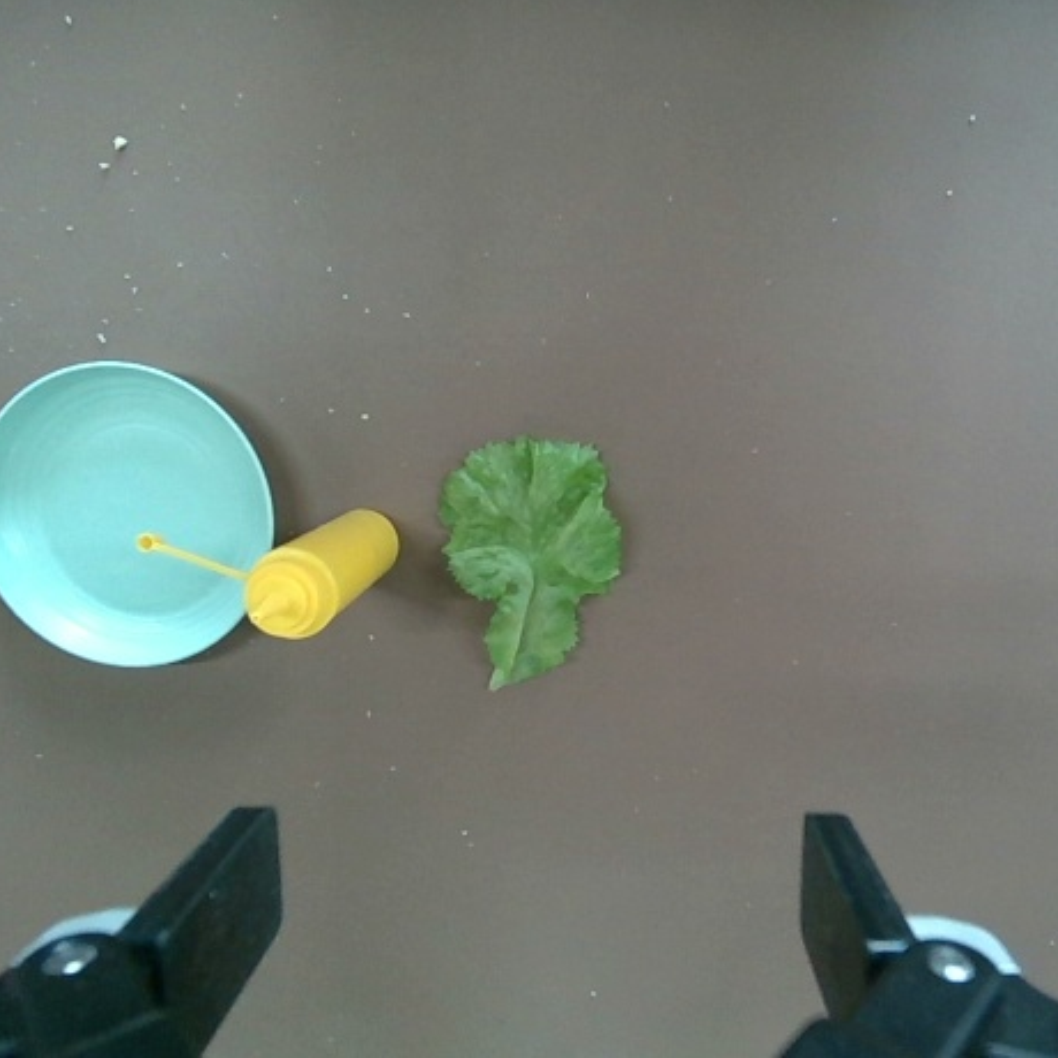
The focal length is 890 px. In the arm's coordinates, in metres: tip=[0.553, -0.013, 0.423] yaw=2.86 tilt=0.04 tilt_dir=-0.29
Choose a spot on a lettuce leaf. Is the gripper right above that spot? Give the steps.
Lettuce leaf: at (534, 546)
Going straight down, the gripper lands at: (608, 528)
Offset right in the image ~ -0.048 m
Offset up in the image ~ -0.011 m
Image right, in the arm's axes = (cos(yaw), sin(yaw)) = (cos(2.86), sin(2.86)) = (-0.961, 0.278)
Image up, in the arm's axes = (-sin(yaw), cos(yaw)) = (-0.278, -0.961)
Move = offset right * image right + offset up * image up = -0.048 * (-0.961, 0.278) + (-0.011) * (-0.278, -0.961) = (0.049, -0.003) m
Goal = tip + move = (0.553, -0.013) + (0.049, -0.003) = (0.602, -0.016) m
Distance to move = sqrt(0.049**2 + (-0.003)**2) = 0.049 m
Lined up (within 0.02 m)? 0.049 >= 0.02, so no
